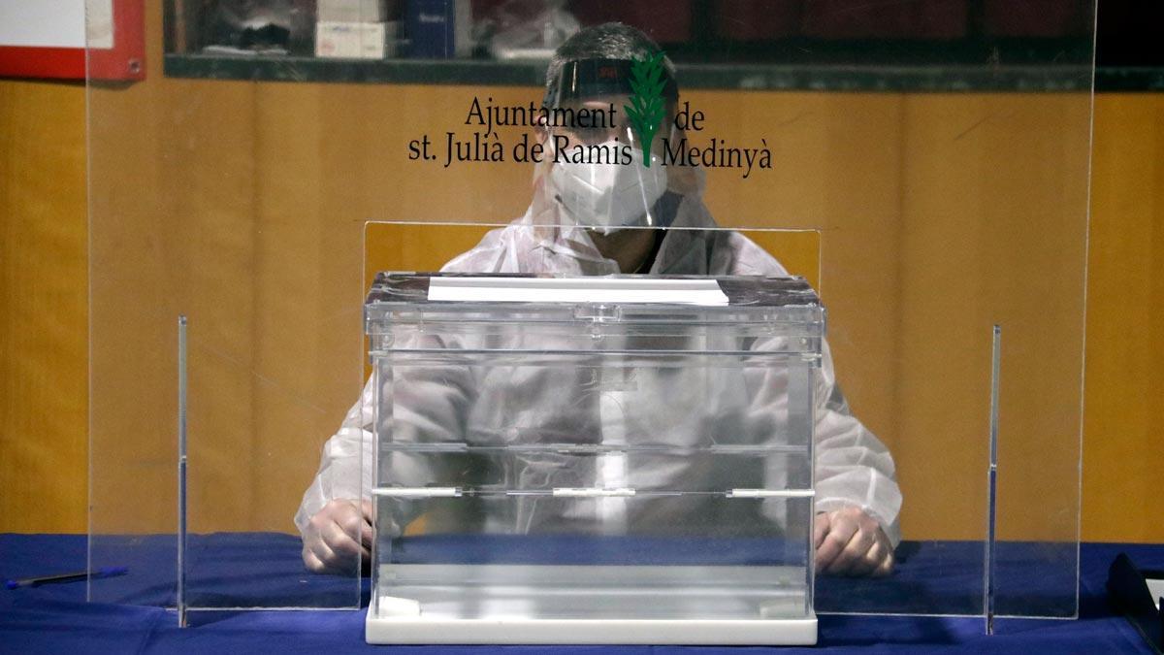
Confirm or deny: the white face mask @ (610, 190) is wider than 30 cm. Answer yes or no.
No
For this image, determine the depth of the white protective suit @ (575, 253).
279.1 cm
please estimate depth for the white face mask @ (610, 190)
273.0 cm
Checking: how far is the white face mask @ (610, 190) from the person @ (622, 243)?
8.8 cm
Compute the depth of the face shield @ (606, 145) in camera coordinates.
272.5 cm
